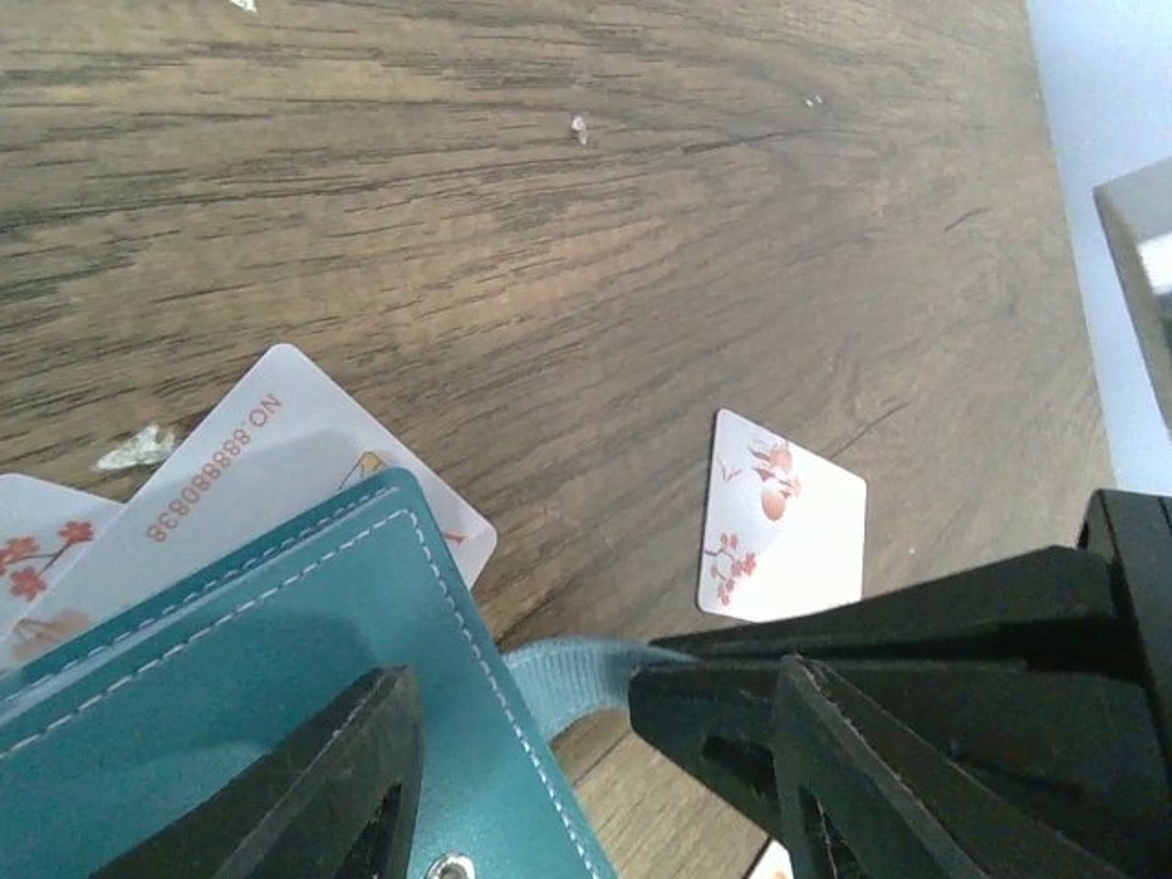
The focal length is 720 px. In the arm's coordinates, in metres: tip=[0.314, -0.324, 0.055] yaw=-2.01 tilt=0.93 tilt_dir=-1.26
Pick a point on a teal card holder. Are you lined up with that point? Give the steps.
Teal card holder: pixel (152, 709)
Where the gripper would land if lowered vertically: (488, 684)
Gap right in the image: about -0.047 m
Gap up in the image: about 0.003 m
Image right, in the arm's axes = (cos(yaw), sin(yaw)) = (cos(-2.01), sin(-2.01)) = (-0.425, -0.905)
Image up, in the arm's axes = (-sin(yaw), cos(yaw)) = (0.905, -0.425)
Move = gap right * image right + gap up * image up = -0.047 * (-0.425, -0.905) + 0.003 * (0.905, -0.425) = (0.023, 0.041) m
Goal = tip + move = (0.314, -0.324) + (0.023, 0.041) = (0.337, -0.283) m
Length of the move = sqrt(0.023^2 + 0.041^2) = 0.047 m
Lined up (within 0.02 m)? 0.047 >= 0.02, so no
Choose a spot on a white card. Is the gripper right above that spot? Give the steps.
White card: pixel (782, 522)
Where the gripper would land if lowered vertically: (488, 684)
Gap right in the image: about 0.118 m
Gap up in the image: about 0.029 m
Image right, in the arm's axes = (cos(yaw), sin(yaw)) = (cos(-2.01), sin(-2.01)) = (-0.425, -0.905)
Image up, in the arm's axes = (-sin(yaw), cos(yaw)) = (0.905, -0.425)
Move = gap right * image right + gap up * image up = 0.118 * (-0.425, -0.905) + 0.029 * (0.905, -0.425) = (-0.024, -0.119) m
Goal = tip + move = (0.314, -0.324) + (-0.024, -0.119) = (0.290, -0.443) m
Length of the move = sqrt((-0.024)^2 + (-0.119)^2) = 0.121 m
Lined up (within 0.02 m)? 0.121 >= 0.02, so no
